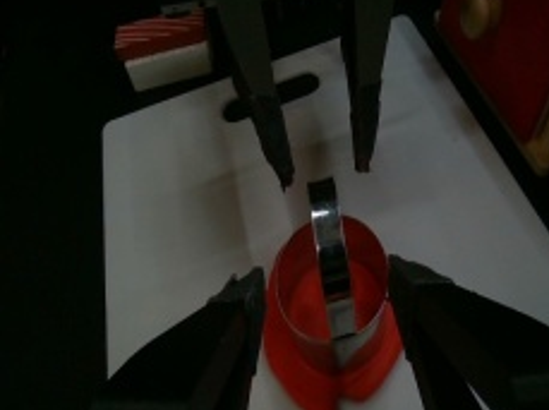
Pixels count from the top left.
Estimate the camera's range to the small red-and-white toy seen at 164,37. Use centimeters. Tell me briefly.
Maybe 29.6 cm.
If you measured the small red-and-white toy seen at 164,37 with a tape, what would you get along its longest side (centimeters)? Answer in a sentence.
It's about 6.9 cm long.
